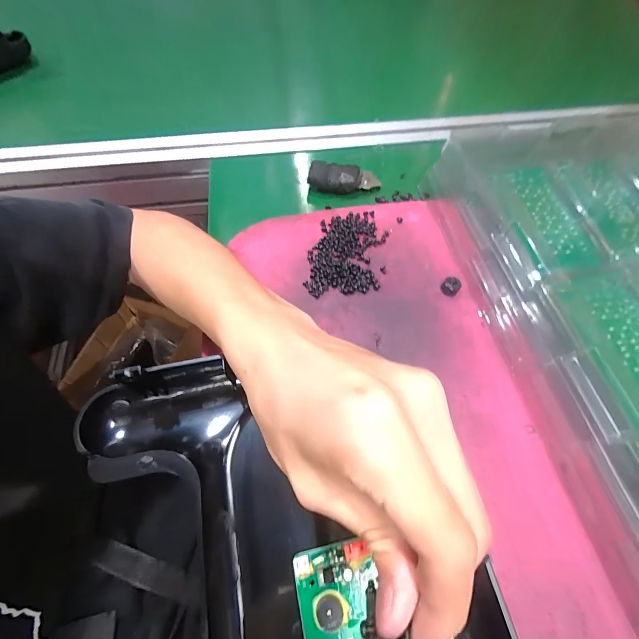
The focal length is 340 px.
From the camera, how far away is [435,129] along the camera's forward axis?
0.401m

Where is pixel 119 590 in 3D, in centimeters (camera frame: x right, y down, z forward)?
(-18.5, 25.0, 31.3)

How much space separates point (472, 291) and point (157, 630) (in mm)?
416

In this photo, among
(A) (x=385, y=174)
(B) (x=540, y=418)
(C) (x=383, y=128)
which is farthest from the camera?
(C) (x=383, y=128)

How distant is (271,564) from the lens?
9.02 inches

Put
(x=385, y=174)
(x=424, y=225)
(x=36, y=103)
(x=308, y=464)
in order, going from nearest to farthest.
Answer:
(x=308, y=464) → (x=424, y=225) → (x=385, y=174) → (x=36, y=103)

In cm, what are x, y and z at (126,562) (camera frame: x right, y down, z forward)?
(-18.1, 22.8, 31.8)

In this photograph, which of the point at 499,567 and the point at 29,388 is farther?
the point at 29,388

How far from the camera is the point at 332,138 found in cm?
39.1

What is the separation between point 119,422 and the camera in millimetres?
217

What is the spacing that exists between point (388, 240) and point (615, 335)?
0.584 ft

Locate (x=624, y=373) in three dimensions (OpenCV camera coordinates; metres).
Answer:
(0.192, 0.034, 0.213)

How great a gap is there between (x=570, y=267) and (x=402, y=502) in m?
0.243

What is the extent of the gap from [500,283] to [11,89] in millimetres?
626

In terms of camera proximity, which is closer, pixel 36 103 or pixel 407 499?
pixel 407 499

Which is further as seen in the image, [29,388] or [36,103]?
[36,103]

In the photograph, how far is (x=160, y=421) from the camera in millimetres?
225

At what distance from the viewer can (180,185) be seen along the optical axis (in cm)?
40.8

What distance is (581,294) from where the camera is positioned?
0.237m

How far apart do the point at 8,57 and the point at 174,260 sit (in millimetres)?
476

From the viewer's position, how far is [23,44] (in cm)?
44.3

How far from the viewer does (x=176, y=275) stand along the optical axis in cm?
22.9

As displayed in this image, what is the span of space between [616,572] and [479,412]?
110mm
